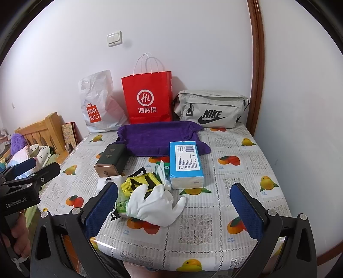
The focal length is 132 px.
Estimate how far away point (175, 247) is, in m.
0.223
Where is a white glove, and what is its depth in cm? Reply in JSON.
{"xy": [154, 203], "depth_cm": 27.5}
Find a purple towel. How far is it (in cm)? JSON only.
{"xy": [159, 137], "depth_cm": 58.2}
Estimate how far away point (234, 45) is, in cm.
51.4
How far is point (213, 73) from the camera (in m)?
0.628
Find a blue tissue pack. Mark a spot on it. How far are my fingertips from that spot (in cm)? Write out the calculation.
Where the fingertips would meet: at (175, 181), depth ≈ 12.9 cm
Blue tissue pack: at (185, 164), depth ≈ 36.2 cm
Forward = object depth − fingertip depth = 36.2 − 12.9 = 23.3 cm
Right of the fingertips ≈ 3.0 cm
Down from the fingertips ≈ 1.7 cm
Total distance = √(forward² + right² + down²) = √(23.3² + 3.0² + 1.7²) = 23.6 cm
